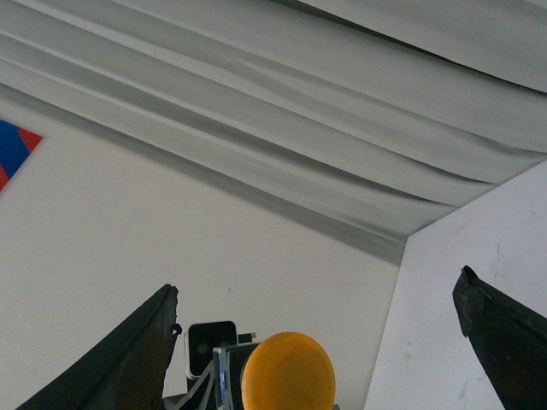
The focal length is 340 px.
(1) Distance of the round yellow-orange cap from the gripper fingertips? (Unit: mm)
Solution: 40 millimetres
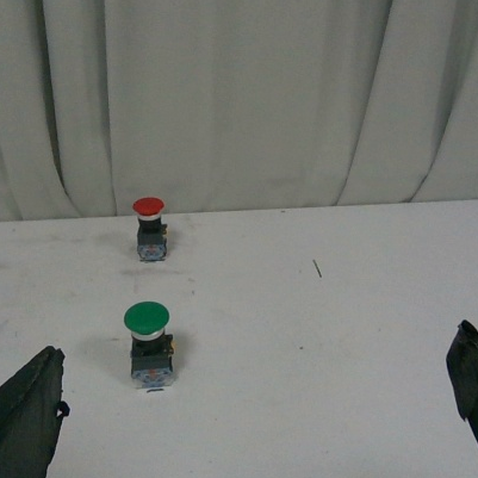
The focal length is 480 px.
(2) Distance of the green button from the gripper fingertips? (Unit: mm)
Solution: 309 millimetres
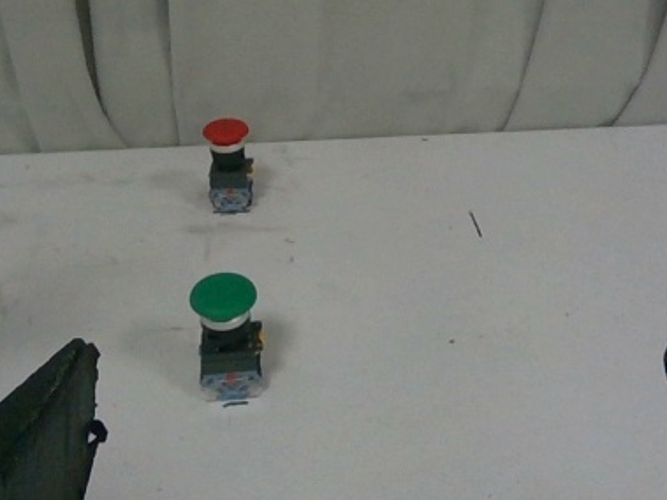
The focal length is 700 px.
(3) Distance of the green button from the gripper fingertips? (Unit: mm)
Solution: 309 millimetres
